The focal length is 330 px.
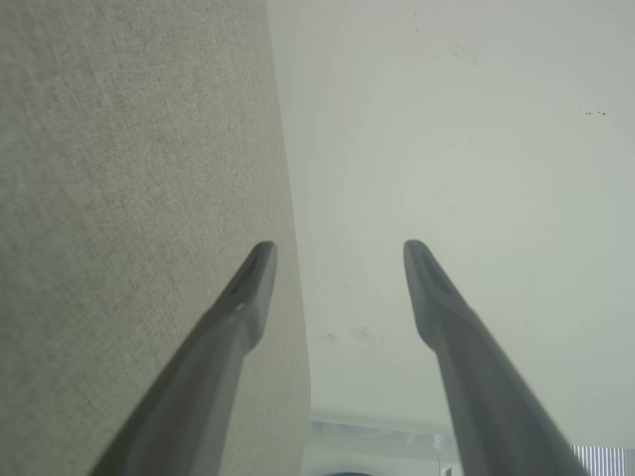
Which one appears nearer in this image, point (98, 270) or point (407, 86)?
point (98, 270)

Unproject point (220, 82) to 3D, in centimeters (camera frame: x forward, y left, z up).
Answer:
(22.4, 6.6, 10.7)

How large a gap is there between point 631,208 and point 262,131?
73.3 cm

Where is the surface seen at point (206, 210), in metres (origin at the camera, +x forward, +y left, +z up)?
(0.216, 0.071, 0.018)

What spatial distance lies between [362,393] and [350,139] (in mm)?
857

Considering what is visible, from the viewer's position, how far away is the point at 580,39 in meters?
0.448

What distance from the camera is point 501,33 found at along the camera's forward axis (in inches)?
18.42

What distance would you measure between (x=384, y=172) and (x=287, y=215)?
0.326 metres

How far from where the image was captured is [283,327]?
0.399 meters

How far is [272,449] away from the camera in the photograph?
377mm

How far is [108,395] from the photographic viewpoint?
0.512 feet

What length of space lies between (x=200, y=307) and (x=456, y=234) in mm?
601

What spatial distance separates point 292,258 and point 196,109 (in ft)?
0.798

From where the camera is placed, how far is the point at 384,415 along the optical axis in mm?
1136

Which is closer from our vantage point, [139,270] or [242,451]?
[139,270]

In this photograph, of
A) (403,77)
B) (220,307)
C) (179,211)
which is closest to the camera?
(220,307)

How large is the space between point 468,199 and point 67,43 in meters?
0.649

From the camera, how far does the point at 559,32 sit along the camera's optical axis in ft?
1.473

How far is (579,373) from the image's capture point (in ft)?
2.714

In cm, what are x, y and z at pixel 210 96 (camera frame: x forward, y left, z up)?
(21.2, 6.8, 9.1)

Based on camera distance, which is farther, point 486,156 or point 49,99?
point 486,156

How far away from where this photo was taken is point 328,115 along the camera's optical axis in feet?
1.948

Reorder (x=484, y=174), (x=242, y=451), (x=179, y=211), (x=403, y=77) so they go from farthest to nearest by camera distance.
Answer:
(x=484, y=174) > (x=403, y=77) > (x=242, y=451) > (x=179, y=211)
